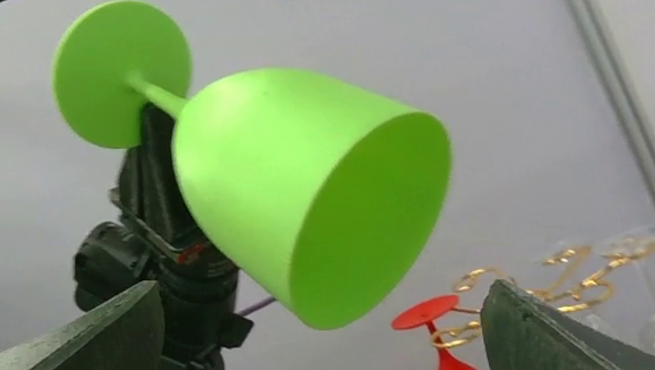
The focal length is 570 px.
nearer the camera, the surface at (128, 91) or the surface at (318, 315):
The surface at (318, 315).
nearer the camera, the surface at (398, 154) or the surface at (4, 203):
The surface at (398, 154).
nearer the camera, the surface at (142, 86) or the surface at (504, 300):
The surface at (504, 300).
the surface at (398, 154) distance from the surface at (504, 300):
6.5 centimetres.
lens-to-surface at (148, 294) distance:
13.3 centimetres.
distance the surface at (148, 294) to the surface at (318, 315):
6.6 centimetres.
